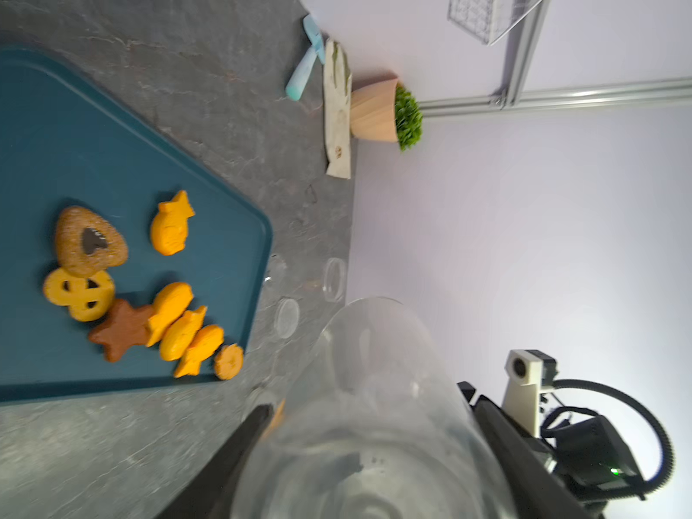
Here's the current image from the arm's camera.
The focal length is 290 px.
[request] Which is the far one, the spot at 68,459 or the spot at 240,148?
[reply] the spot at 240,148
[request] What depth does the camera see the spot at 500,480 at?
[reply] around 6.8 centimetres
[request] Give me the range from the camera to the spot at 21,379.
[reply] around 22.1 centimetres
[request] Camera distance of the spot at 33,199?
[reply] around 21.9 centimetres
[request] what is distance of the spot at 181,262 to the camera
[reply] around 32.7 centimetres
[request] please estimate depth for the spot at 461,174
[reply] around 75.3 centimetres
